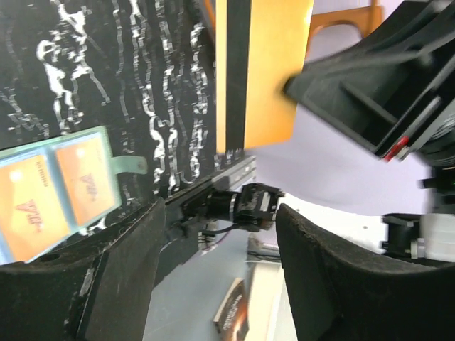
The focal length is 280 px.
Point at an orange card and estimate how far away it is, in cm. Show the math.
Pixel: (82, 163)
Edge pixels: (77, 141), (99, 215)
Span in the image = sqrt((99 - 77)**2 + (215 - 141)**2) = 77 px
Physical span ~ 8.7 cm
Distance from the camera = focal length * physical span / span in the image = 280 * 8.7 / 77 = 31.6 cm
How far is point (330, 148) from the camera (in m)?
0.727
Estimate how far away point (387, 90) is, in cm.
18.2
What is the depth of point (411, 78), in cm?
17.9
